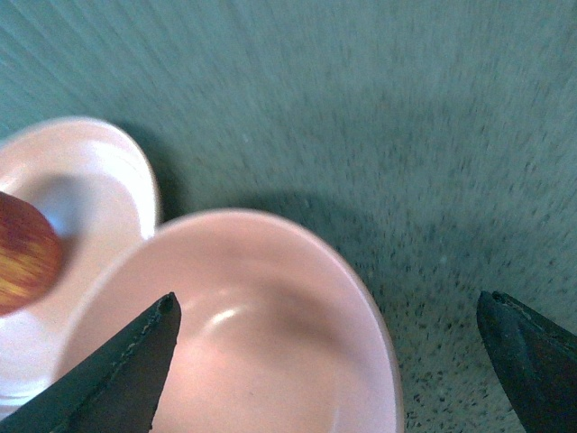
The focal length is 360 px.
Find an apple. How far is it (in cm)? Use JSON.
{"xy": [22, 257], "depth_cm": 19.9}
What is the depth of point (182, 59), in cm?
28.0
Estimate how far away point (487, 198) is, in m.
0.17
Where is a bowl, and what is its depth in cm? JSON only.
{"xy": [298, 298], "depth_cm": 17.3}
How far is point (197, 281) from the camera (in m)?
0.18
